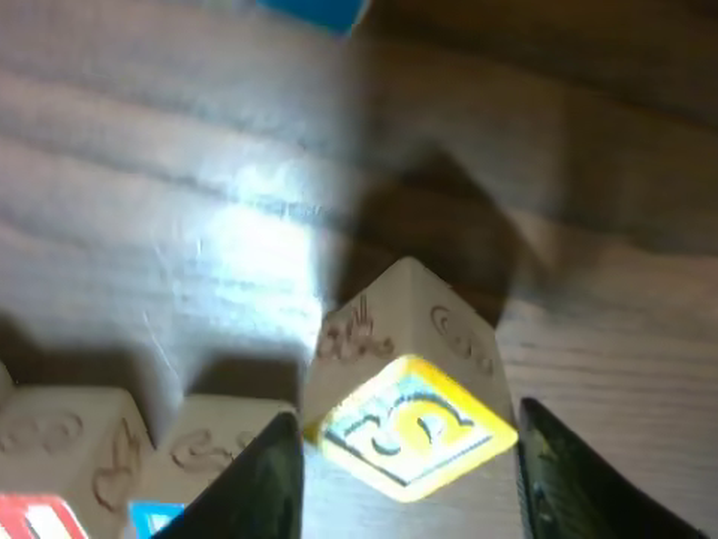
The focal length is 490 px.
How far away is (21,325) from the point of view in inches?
4.73

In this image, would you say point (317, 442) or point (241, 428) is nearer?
point (317, 442)

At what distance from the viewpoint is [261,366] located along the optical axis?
122mm

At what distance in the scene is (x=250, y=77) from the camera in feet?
0.281

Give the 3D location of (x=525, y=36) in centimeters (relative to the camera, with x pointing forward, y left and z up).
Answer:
(7.8, -2.8, 3.9)

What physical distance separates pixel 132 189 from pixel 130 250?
0.015 meters

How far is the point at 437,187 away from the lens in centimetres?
9.3

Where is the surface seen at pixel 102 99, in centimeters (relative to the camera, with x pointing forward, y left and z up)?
(9.0, 4.6, 3.0)

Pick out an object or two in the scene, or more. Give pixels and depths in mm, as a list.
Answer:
- cube (403,352): 81 mm

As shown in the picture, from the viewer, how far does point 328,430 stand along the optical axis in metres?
0.088

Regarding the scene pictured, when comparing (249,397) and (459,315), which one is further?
(249,397)

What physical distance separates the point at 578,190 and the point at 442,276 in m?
0.032

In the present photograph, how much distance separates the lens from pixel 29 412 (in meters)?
0.124

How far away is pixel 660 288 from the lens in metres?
0.101

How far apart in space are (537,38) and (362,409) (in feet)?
0.229

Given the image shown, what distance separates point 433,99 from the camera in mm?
85

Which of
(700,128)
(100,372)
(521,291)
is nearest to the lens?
(700,128)

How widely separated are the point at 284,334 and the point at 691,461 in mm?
120
